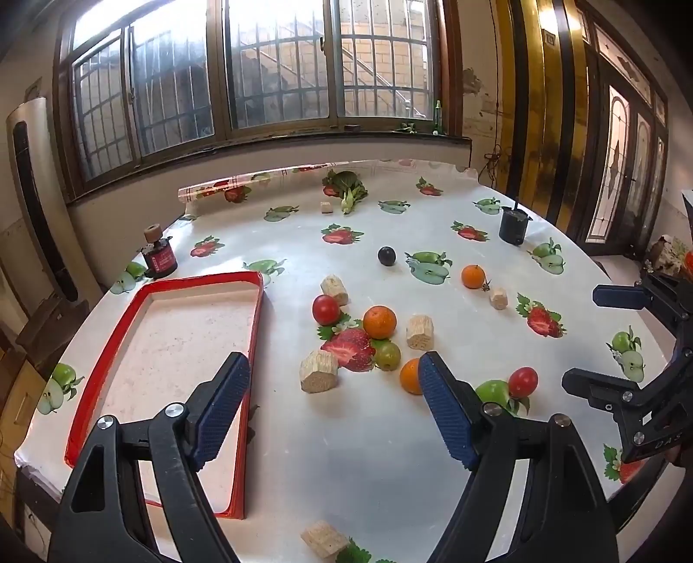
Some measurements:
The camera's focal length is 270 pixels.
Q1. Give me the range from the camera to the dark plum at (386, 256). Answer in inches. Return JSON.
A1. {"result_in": 15.3}

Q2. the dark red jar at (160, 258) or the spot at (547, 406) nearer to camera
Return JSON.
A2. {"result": "spot at (547, 406)"}

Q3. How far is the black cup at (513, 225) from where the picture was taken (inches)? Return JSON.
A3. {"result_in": 16.7}

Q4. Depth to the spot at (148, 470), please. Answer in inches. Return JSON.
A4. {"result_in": 6.0}

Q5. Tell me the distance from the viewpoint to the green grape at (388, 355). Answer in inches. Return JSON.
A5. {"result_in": 9.5}

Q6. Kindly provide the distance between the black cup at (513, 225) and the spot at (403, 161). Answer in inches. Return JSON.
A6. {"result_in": 14.5}

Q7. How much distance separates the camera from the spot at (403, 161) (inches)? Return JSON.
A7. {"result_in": 26.4}

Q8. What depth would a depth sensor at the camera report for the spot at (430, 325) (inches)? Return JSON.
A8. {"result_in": 10.5}

